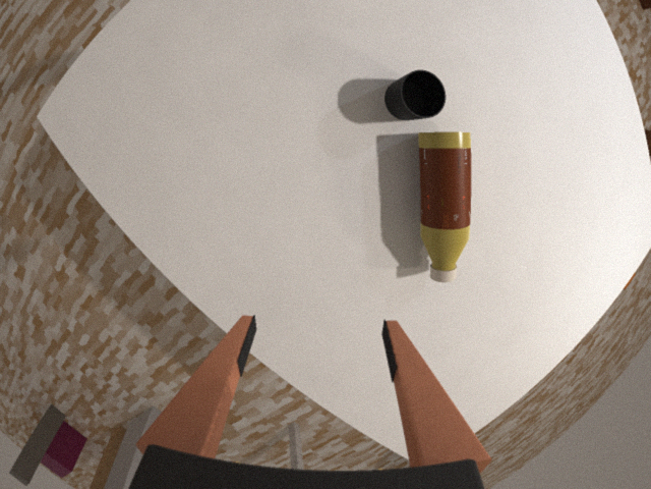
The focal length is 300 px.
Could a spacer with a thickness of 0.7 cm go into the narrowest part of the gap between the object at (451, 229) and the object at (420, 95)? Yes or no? yes
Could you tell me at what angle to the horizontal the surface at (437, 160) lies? 45°
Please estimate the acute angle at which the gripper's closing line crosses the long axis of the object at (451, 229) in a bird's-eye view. 83°
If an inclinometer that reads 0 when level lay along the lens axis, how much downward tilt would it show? 70°
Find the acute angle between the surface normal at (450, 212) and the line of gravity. 20°
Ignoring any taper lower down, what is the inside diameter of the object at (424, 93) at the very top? 4.3 cm
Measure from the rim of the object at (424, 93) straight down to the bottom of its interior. 4.3 cm
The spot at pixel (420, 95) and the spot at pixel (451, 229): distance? 14.1 cm
